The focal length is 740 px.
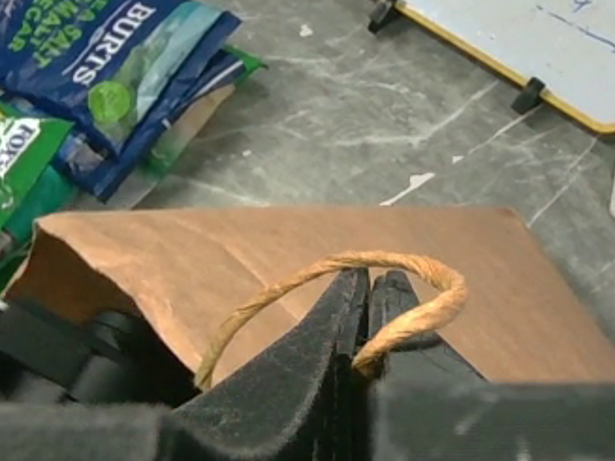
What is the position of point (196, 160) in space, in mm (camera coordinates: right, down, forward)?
(-84, -54, 583)

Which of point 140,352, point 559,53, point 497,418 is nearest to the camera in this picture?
point 497,418

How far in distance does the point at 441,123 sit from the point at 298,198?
134 millimetres

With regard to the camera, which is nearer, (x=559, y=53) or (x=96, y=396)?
(x=96, y=396)

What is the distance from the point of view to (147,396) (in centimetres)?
21.3

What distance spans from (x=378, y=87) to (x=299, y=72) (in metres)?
0.07

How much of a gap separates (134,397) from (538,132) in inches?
18.17

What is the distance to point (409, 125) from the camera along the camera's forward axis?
594 mm

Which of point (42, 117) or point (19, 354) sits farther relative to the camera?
point (42, 117)

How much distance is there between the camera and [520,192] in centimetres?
56.1

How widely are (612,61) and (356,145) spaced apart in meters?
0.21

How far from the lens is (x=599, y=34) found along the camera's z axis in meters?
0.56

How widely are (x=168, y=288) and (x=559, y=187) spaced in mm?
426

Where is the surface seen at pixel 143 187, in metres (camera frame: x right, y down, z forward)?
(-0.119, -0.033, 0.566)

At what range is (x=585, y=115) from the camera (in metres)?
0.56

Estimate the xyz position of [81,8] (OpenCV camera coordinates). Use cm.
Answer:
(-16.9, -16.8, 57.5)

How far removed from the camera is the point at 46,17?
56.9 centimetres

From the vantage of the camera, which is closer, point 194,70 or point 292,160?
point 194,70

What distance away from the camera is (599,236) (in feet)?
1.77

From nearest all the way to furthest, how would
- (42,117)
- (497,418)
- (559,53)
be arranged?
1. (497,418)
2. (42,117)
3. (559,53)

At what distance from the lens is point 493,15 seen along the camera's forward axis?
0.59 metres

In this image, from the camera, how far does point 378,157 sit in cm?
58.0

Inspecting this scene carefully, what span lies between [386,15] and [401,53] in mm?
35
